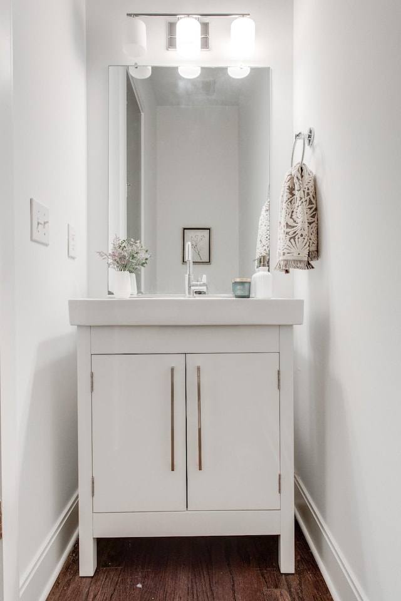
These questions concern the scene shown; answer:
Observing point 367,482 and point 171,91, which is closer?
point 367,482

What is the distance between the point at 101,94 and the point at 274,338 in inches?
51.6

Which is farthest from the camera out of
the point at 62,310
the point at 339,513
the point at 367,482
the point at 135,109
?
the point at 135,109

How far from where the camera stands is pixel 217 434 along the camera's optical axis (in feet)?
4.01

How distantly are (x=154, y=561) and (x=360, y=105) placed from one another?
1.49m

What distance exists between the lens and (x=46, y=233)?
1229 mm

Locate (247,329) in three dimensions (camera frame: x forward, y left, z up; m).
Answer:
(1.23, -0.15, -0.09)

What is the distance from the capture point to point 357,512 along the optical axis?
1011 mm

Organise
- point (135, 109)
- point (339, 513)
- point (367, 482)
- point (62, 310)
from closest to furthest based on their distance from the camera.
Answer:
point (367, 482)
point (339, 513)
point (62, 310)
point (135, 109)

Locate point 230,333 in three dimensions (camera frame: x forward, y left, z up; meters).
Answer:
(1.23, -0.09, -0.10)

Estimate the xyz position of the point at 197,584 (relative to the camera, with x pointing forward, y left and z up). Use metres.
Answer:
(1.19, 0.01, -0.85)

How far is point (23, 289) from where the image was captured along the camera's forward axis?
1.07 metres

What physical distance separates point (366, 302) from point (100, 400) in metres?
0.81

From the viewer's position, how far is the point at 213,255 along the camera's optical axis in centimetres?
176

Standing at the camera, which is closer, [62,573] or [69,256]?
[62,573]

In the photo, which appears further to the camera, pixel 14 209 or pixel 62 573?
pixel 62 573

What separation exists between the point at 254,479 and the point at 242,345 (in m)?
0.41

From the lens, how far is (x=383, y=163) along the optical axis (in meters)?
0.88

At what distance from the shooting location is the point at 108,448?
1.21 meters

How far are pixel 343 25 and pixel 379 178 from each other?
1.84 ft

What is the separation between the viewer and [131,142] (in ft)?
5.74

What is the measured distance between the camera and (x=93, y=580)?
121 centimetres

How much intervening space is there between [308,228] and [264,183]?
51cm
